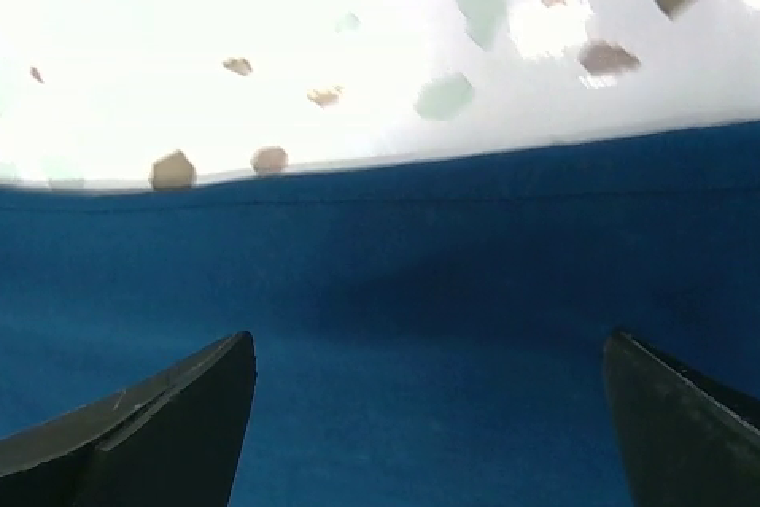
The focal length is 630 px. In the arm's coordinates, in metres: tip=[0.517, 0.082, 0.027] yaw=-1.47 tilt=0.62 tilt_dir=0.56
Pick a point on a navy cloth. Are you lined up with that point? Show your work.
Navy cloth: at (430, 491)
Going straight down, the gripper lands at: (438, 332)
Error right in the picture: about -0.003 m
Error up in the picture: about -0.050 m
Picture right, in the arm's axes = (cos(yaw), sin(yaw)) = (cos(-1.47), sin(-1.47)) = (0.101, -0.995)
Picture up, in the arm's axes = (-sin(yaw), cos(yaw)) = (0.995, 0.101)
Move = error right * picture right + error up * picture up = -0.003 * (0.101, -0.995) + (-0.050) * (0.995, 0.101) = (-0.050, -0.002) m
Goal = tip + move = (0.517, 0.082) + (-0.050, -0.002) = (0.467, 0.080) m
Distance to move = sqrt((-0.050)^2 + (-0.002)^2) = 0.050 m
Lined up (within 0.02 m)? 0.050 >= 0.02, so no
